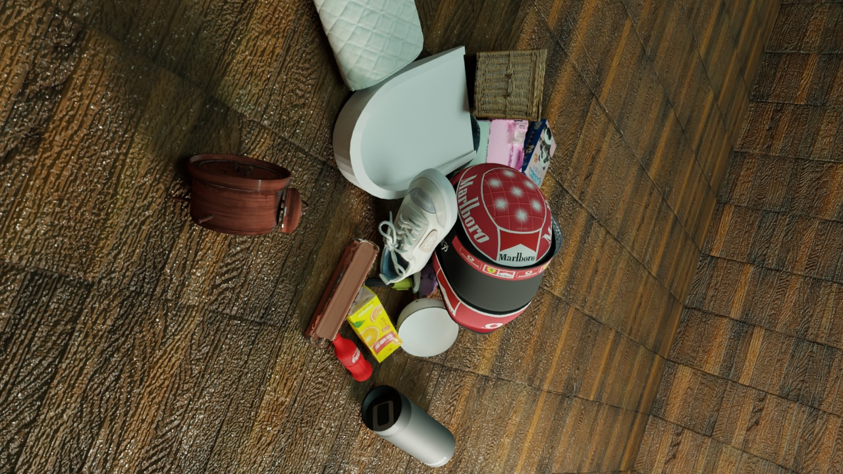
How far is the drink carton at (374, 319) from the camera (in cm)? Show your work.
Edge pixels: (358, 290), (399, 347)
Real size across the view: about 11.7 cm
Apparent size = sqrt((399 - 358)^2 + (347 - 290)^2) = 70 px
Focal length: about 600 px
Distance from the camera = focal length * real size / apparent size = 600 * 11.7 / 70 = 100.3 cm
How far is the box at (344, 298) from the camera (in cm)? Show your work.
Edge pixels: (366, 240), (314, 345)
Real size across the view: about 18.5 cm
Apparent size = sqrt((366 - 314)^2 + (345 - 240)^2) = 117 px
Distance from the camera = focal length * real size / apparent size = 600 * 18.5 / 117 = 94.9 cm
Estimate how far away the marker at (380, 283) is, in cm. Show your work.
Edge pixels: (364, 283), (413, 284)
Real size across the view: about 8.6 cm
Apparent size = sqrt((413 - 364)^2 + (284 - 283)^2) = 49 px
Distance from the camera = focal length * real size / apparent size = 600 * 8.6 / 49 = 105.3 cm
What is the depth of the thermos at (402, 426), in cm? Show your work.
Edge pixels: (365, 396), (451, 457)
Real size across the view: about 20.0 cm
Apparent size = sqrt((451 - 365)^2 + (457 - 396)^2) = 105 px
Distance from the camera = focal length * real size / apparent size = 600 * 20.0 / 105 = 114.3 cm
